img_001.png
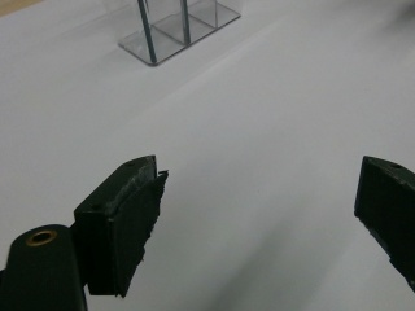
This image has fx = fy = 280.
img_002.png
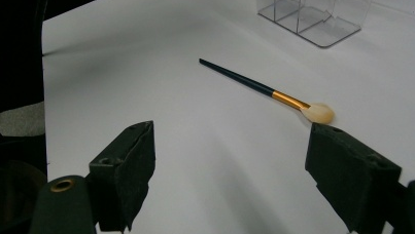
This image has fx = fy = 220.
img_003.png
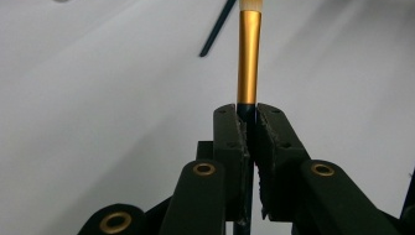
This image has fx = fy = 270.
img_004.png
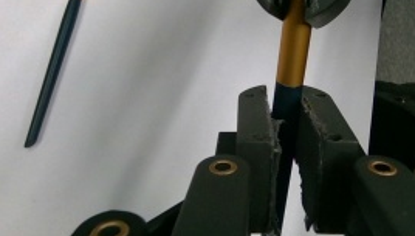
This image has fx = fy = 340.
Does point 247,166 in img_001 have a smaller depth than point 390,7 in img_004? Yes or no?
yes
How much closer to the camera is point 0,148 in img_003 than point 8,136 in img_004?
0.035 meters
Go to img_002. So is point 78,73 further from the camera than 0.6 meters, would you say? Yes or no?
no
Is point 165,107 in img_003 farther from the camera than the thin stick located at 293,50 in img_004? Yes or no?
yes
